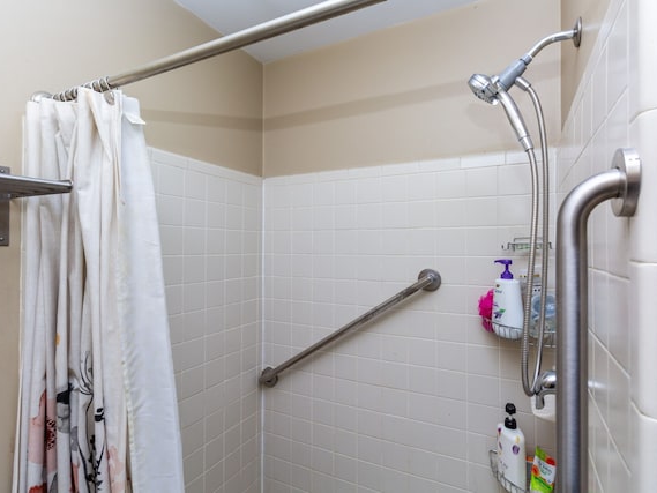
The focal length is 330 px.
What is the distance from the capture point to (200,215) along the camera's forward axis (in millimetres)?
1219

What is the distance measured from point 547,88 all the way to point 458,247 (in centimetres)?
57

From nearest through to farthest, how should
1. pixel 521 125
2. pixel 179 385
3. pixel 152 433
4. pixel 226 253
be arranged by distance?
pixel 152 433, pixel 521 125, pixel 179 385, pixel 226 253

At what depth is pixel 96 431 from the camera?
668mm

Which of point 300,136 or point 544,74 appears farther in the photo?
point 300,136

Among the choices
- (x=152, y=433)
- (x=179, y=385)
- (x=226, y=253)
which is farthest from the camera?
(x=226, y=253)

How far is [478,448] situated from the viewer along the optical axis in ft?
3.72

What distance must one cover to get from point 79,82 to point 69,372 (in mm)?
735

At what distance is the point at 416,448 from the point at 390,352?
0.35m

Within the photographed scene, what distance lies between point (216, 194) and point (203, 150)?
17cm

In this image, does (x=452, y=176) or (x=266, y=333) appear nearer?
(x=452, y=176)

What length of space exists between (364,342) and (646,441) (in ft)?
3.34

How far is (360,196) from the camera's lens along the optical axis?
133cm

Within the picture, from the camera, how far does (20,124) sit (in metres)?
0.75

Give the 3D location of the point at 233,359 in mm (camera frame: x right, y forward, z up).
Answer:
(-389, 1354, -463)

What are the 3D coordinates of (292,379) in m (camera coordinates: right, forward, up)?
(-0.16, 1.43, -0.57)

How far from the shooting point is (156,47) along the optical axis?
1.08 metres

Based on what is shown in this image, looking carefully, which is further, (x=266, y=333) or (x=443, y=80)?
(x=266, y=333)

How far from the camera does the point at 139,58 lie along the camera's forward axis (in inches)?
40.5

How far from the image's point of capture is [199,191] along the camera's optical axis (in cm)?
121

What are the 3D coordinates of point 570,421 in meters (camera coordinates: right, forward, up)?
(0.23, 0.33, -0.17)

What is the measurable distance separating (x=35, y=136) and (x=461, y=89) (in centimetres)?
125

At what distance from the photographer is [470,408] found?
115 cm
